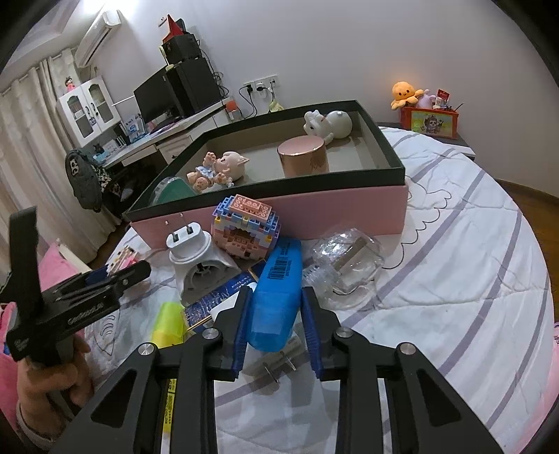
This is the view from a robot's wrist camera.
Operator: When you look at this picture and think about how far things are from the camera, which would you say is nearer, the white figurine at (x=328, y=126) or the rose-gold tin at (x=302, y=157)?
Robot: the rose-gold tin
Operator: depth of the yellow-green block at (x=168, y=323)
Roughly is fine.
Robot: 0.14 m
Operator: What distance separates the blue rectangular case at (x=278, y=297) from the spot at (x=309, y=137)? Roughly is fine.
Robot: 0.16 m
Operator: The white plug adapter at (x=196, y=258) — depth? Roughly is fine.
Robot: 0.15 m
